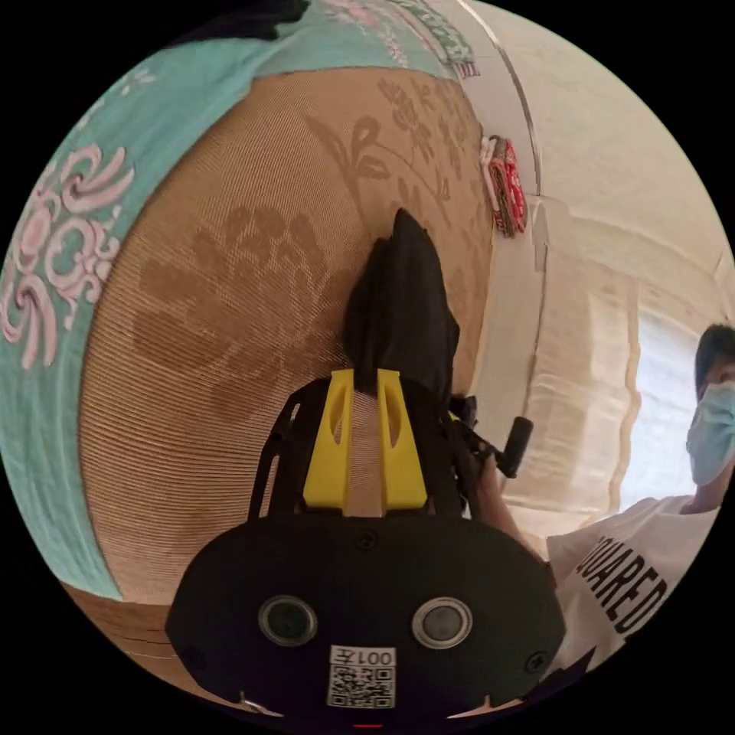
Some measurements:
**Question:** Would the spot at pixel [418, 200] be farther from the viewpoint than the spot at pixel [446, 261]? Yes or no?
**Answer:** no

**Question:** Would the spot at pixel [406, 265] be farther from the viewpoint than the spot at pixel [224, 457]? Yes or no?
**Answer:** yes

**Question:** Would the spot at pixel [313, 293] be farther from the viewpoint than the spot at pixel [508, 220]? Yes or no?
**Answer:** no

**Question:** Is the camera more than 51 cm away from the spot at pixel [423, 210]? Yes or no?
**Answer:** no

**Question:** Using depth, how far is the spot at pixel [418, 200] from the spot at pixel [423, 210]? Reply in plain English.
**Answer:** Looks like 2.1 cm.

